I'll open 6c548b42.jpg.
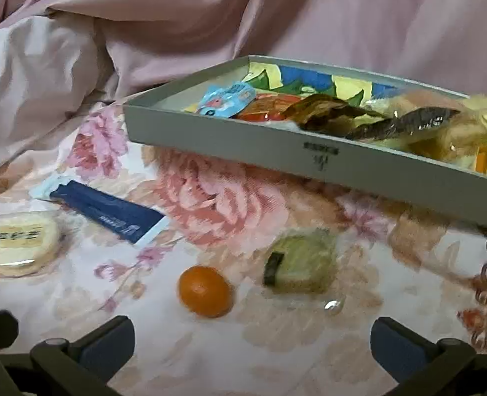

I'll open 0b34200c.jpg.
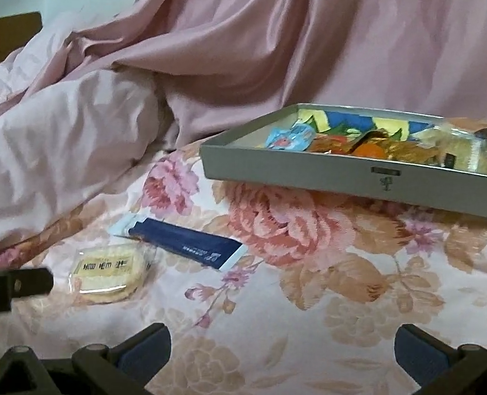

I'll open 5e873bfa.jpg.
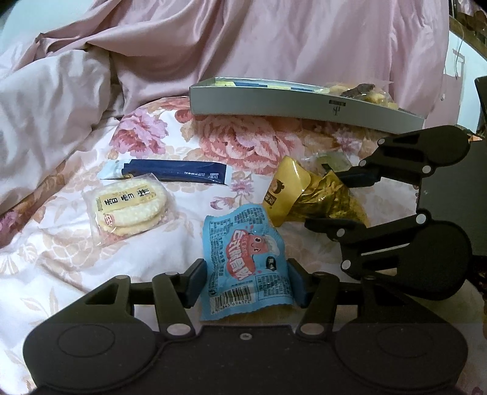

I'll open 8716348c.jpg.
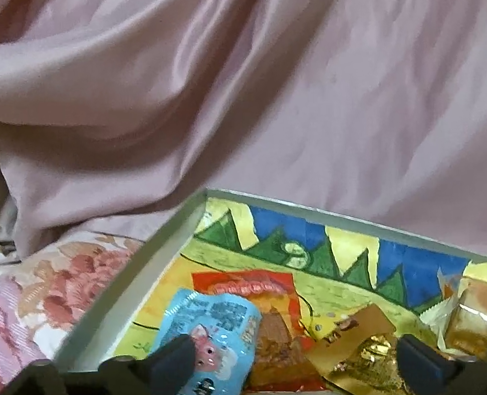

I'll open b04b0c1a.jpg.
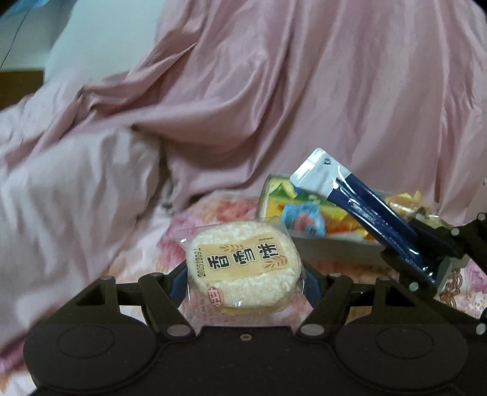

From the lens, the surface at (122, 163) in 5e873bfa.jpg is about 260 mm away.
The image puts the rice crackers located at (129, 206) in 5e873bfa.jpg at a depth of 177 mm.
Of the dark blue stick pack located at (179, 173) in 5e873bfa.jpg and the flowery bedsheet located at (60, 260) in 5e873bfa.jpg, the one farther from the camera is the dark blue stick pack.
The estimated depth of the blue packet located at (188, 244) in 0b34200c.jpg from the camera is 352 mm.
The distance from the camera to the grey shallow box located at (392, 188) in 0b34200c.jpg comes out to 257 mm.
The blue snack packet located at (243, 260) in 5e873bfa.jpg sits 137 mm from the camera.
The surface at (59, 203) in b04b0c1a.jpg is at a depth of 186 mm.
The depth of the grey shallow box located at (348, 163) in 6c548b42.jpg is 233 mm.
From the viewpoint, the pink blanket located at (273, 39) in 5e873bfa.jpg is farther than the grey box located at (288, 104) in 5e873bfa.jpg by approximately 229 mm.
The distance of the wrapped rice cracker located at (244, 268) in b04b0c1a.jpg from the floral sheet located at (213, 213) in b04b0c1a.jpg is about 229 mm.
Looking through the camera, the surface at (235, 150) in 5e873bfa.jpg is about 304 mm away.
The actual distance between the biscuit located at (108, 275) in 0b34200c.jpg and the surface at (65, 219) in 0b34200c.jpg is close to 167 mm.
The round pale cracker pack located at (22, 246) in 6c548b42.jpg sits 267 mm from the camera.
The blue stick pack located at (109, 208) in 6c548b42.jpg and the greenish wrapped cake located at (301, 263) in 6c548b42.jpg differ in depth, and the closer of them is the greenish wrapped cake.
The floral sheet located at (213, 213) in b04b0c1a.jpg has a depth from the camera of 348 mm.
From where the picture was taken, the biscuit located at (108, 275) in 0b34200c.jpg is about 292 mm away.
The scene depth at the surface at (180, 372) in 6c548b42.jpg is 203 mm.
